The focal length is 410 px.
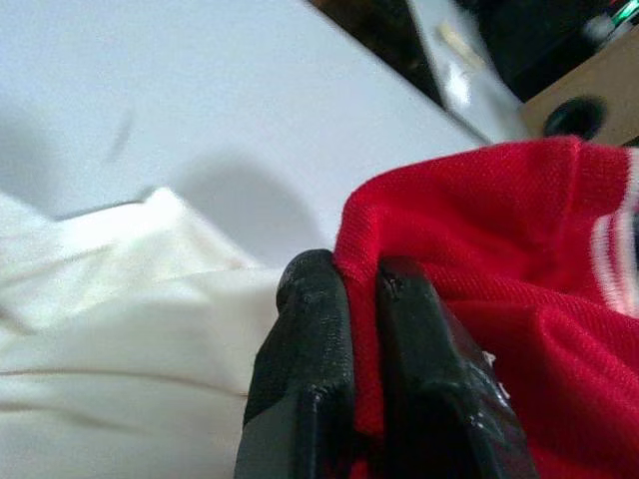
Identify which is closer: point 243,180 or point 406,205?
point 406,205

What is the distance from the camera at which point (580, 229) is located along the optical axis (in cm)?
9.6

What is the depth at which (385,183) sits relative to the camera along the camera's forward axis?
95 mm

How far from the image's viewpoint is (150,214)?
7.26 inches

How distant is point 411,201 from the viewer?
0.313 feet

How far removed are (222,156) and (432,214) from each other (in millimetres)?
168

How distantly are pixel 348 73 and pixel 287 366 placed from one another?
38.6cm

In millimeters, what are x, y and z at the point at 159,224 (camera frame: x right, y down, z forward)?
(-73, -8, 182)

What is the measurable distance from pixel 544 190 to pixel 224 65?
24.0 cm

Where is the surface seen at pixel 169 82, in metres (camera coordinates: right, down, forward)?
(-0.087, -0.092, 0.232)

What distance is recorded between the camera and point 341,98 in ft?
1.200

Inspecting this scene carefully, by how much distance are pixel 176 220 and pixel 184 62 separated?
4.56 inches

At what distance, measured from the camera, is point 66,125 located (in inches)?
7.07

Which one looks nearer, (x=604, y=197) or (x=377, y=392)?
(x=377, y=392)

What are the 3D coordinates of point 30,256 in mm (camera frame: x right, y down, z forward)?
(-98, 5, 137)

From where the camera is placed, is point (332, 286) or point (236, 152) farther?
point (236, 152)

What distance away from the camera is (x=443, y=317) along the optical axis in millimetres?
64

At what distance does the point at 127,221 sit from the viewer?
17.4 cm

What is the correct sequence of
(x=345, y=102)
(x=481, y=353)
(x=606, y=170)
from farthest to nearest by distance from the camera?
(x=345, y=102)
(x=606, y=170)
(x=481, y=353)

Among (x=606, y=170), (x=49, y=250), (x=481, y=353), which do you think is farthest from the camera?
(x=49, y=250)

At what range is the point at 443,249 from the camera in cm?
9.5
